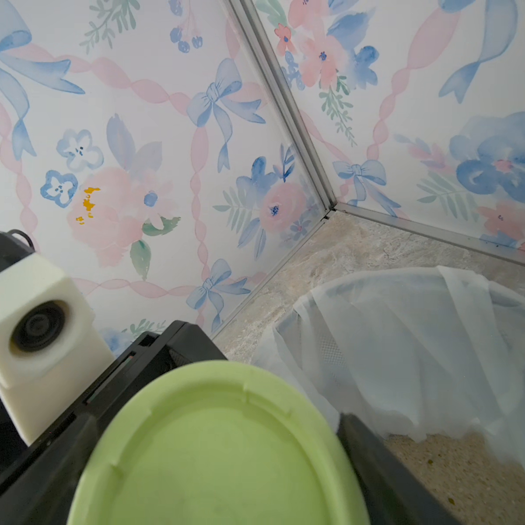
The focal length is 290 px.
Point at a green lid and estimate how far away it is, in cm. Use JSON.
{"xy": [252, 456], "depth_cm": 9.0}
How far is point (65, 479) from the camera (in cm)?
7.9
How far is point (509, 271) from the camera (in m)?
0.458
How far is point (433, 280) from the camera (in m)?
0.230
